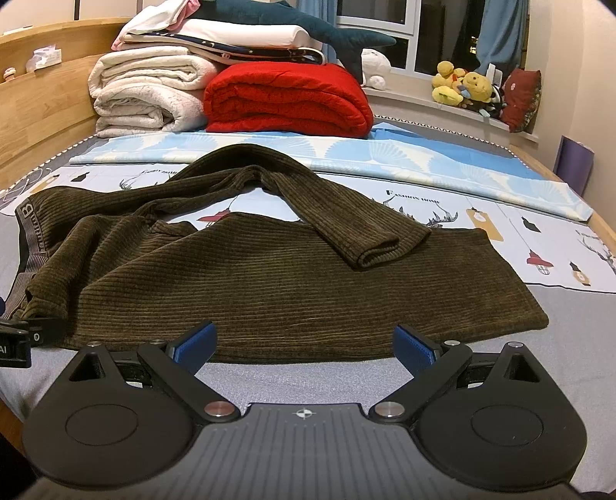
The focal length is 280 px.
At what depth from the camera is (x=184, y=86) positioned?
0.803 meters

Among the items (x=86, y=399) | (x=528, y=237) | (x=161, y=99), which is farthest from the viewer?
(x=161, y=99)

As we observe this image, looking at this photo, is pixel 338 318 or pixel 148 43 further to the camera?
pixel 148 43

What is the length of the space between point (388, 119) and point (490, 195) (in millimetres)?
707

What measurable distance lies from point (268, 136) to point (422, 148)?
19.42 inches

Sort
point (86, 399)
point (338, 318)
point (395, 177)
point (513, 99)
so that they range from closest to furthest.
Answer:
point (86, 399)
point (338, 318)
point (395, 177)
point (513, 99)

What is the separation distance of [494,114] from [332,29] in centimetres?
96.2

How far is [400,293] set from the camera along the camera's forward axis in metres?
0.339

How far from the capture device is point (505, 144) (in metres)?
1.111

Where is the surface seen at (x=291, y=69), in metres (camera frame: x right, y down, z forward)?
(-0.036, -0.593, 0.748)

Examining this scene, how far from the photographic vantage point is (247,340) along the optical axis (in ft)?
0.917

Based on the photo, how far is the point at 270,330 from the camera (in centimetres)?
29.3

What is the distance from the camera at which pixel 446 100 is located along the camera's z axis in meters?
1.081

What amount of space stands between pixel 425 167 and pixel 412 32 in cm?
164.2

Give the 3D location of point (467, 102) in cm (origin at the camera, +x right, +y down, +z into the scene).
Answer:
(83.4, -80.0, 111.4)

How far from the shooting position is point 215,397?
0.202ft

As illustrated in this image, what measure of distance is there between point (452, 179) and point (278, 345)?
2.110ft

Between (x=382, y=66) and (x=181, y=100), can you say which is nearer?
(x=181, y=100)

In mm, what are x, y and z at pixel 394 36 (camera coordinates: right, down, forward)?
(664, -1621, 1532)

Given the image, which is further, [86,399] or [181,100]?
[181,100]

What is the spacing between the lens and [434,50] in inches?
59.32

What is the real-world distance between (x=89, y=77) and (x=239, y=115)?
2.641ft

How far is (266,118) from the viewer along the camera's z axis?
84.0cm
